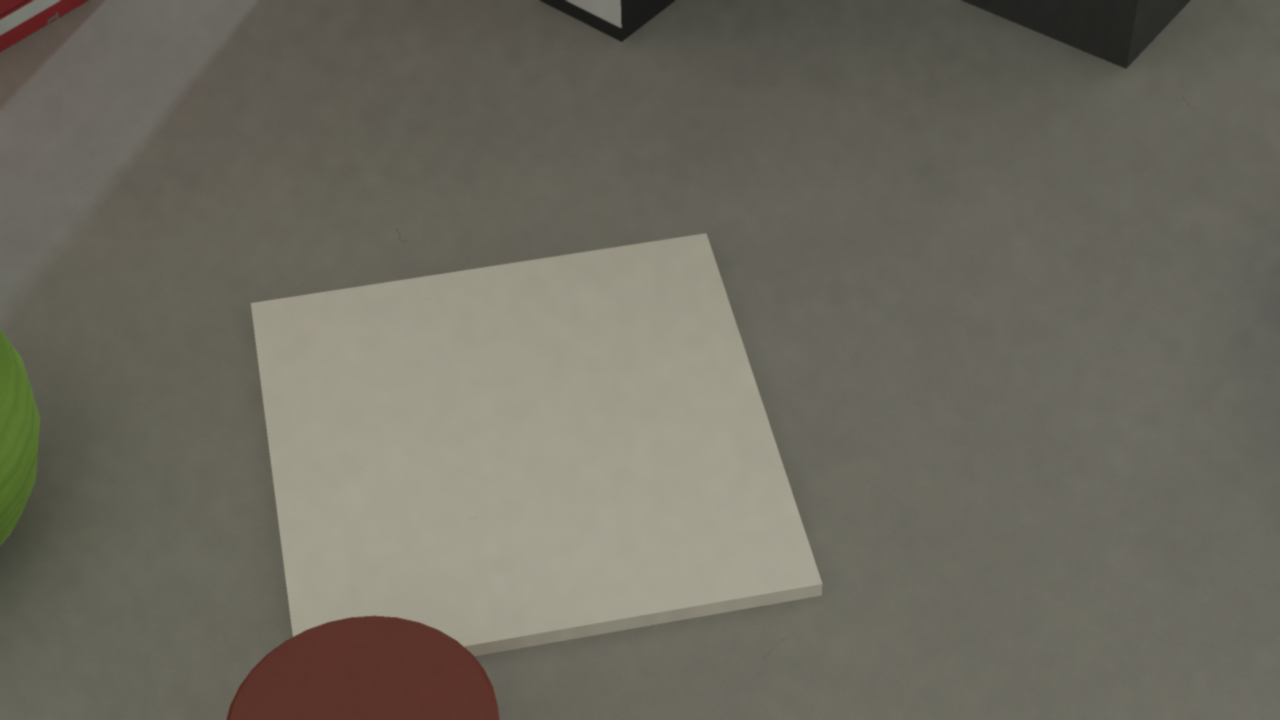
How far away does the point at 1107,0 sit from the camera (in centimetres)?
57.6

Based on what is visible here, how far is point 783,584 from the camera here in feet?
1.540

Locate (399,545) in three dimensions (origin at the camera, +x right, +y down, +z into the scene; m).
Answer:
(-0.050, 0.038, 0.478)

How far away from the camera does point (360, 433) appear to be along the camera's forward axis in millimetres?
500

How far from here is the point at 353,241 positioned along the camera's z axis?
0.548m

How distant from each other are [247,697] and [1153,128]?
0.280 m

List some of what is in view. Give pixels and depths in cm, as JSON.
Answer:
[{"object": "tile", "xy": [527, 450], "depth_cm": 49.6}]

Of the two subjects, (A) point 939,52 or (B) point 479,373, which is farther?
(A) point 939,52

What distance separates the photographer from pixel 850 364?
0.517 metres

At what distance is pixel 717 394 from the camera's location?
506mm

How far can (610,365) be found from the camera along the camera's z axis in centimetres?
51.3

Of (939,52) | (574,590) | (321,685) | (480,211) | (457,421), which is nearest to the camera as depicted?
(321,685)

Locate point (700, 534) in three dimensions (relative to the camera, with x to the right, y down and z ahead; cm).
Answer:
(1.3, 3.6, 47.9)

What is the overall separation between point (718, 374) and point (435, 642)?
0.120 meters

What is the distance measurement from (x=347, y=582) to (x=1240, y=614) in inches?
7.11

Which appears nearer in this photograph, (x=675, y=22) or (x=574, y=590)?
(x=574, y=590)

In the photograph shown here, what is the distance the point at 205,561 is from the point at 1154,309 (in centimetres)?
21.9

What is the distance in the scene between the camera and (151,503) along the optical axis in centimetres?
49.2
